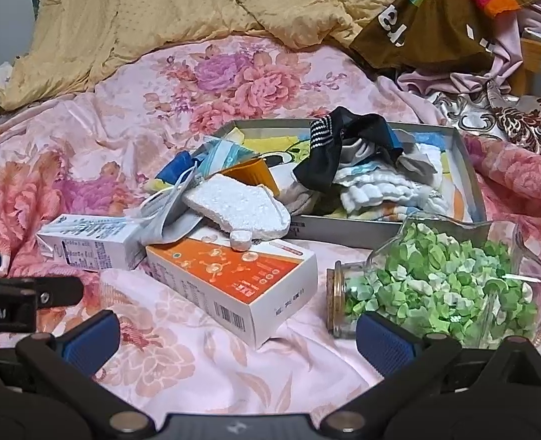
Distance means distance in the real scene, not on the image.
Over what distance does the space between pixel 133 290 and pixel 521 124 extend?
489 millimetres

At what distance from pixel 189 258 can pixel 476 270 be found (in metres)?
0.221

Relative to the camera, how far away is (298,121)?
1.825 feet

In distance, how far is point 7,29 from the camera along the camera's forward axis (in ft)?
3.529

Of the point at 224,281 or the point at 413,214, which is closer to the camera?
the point at 224,281

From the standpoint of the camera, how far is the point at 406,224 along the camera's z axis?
0.287m

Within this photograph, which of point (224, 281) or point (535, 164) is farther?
point (535, 164)

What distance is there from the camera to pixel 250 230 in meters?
0.297

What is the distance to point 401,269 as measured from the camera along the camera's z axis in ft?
0.839

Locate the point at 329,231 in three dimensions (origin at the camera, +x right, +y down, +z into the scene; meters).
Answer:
(0.054, 0.011, 0.336)

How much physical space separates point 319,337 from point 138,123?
1.873 feet

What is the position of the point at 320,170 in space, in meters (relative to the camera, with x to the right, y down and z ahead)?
(0.046, -0.044, 0.333)

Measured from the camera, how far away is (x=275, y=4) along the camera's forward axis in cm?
79.9

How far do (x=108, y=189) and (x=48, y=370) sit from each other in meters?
0.430

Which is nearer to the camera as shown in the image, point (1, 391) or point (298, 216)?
point (1, 391)

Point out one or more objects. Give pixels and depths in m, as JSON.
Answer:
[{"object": "grey metal tray", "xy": [471, 172], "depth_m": 0.379}, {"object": "orange box", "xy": [234, 282], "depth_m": 0.258}, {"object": "grey face mask", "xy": [164, 217], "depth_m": 0.306}, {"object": "black striped sock", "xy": [322, 159], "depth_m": 0.336}]

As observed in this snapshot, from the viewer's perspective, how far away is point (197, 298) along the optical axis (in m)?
0.282

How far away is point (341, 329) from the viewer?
25.0 centimetres
